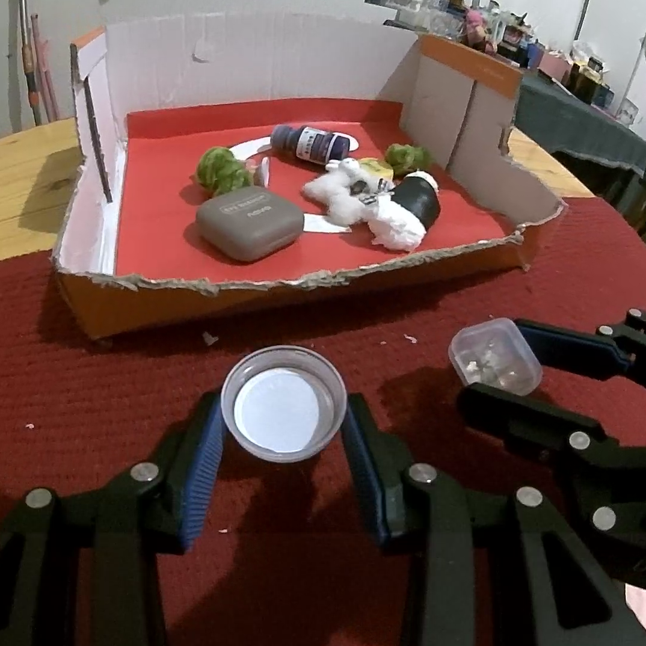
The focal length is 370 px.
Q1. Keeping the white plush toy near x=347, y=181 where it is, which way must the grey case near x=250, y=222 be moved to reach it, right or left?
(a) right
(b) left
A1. a

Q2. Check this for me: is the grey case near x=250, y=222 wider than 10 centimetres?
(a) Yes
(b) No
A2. b

